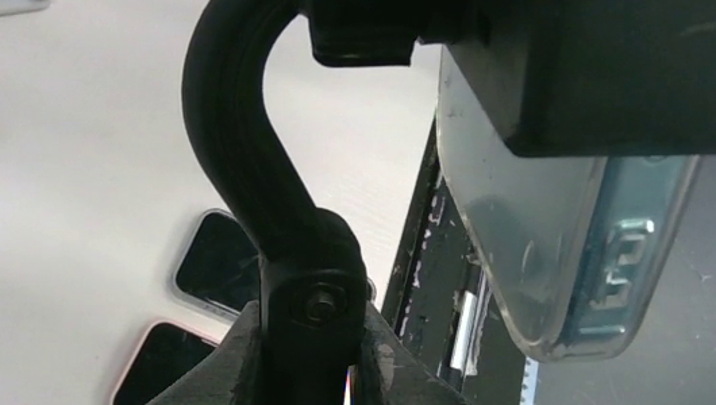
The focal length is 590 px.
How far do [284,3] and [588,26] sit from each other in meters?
0.047

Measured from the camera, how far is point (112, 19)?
49.3cm

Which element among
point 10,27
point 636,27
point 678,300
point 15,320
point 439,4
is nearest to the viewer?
point 636,27

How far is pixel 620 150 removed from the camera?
2.78 inches

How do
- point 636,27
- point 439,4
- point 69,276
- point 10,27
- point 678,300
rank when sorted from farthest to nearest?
point 678,300 > point 10,27 > point 69,276 > point 439,4 > point 636,27

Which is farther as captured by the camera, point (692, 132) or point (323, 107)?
point (323, 107)

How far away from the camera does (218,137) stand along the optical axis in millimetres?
95

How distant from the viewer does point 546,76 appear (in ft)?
0.216

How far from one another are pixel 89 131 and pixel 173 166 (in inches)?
2.70

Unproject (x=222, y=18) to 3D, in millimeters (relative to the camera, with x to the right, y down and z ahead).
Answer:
(-21, -29, 92)

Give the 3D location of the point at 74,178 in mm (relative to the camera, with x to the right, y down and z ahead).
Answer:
(-211, -18, 422)

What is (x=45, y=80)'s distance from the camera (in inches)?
17.61

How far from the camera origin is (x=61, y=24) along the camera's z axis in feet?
1.550

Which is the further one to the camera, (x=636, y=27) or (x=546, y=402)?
(x=546, y=402)

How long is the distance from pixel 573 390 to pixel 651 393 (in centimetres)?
8.7

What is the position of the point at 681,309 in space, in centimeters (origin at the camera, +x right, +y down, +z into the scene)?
(31.8, 10.7, 58.7)

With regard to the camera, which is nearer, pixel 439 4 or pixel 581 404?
pixel 439 4

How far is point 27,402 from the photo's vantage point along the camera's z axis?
0.349 metres

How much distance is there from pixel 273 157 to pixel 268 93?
0.434 metres

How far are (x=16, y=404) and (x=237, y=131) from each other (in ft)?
1.145

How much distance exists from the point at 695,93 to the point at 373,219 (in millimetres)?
439

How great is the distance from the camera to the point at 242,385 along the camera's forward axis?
0.090 m

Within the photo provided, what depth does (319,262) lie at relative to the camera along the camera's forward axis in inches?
4.11
